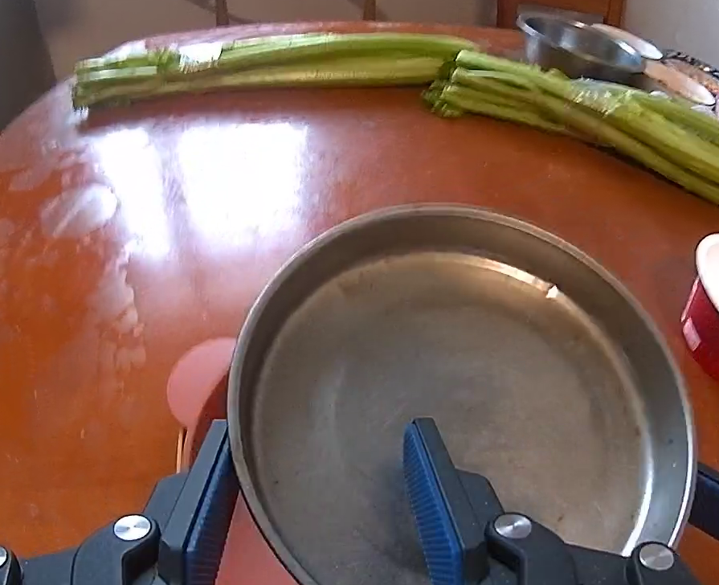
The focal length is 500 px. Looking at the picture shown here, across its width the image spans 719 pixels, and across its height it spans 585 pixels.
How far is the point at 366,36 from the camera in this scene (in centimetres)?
44.4

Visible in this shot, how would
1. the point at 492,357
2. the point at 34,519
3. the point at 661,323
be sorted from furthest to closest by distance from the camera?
1. the point at 661,323
2. the point at 34,519
3. the point at 492,357

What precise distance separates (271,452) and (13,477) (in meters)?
0.172

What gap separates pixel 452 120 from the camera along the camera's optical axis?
43.4cm

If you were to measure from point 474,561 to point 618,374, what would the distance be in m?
0.100

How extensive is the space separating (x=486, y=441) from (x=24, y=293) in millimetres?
286

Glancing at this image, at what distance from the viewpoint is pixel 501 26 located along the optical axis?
1.069 meters

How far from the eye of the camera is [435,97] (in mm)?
443

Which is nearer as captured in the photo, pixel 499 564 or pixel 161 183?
pixel 499 564

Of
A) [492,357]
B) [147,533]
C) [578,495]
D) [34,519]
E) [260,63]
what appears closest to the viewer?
[147,533]

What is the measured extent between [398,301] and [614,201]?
12.59 inches

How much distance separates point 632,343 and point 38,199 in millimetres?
398

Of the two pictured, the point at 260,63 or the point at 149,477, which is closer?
the point at 149,477

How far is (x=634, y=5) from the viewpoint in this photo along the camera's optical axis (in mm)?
1022

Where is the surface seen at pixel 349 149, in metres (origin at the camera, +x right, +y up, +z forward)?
(-0.008, 0.115, 0.386)

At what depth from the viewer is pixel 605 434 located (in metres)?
0.135

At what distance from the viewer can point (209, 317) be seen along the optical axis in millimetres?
267

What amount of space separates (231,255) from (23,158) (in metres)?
0.253

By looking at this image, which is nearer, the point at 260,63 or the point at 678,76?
the point at 260,63

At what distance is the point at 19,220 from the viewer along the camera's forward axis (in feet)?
1.010

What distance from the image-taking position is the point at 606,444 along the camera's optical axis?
0.133 metres

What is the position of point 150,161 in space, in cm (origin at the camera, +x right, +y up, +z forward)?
(-16.7, 10.7, 36.2)

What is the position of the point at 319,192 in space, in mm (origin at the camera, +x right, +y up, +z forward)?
(-28, 71, 346)
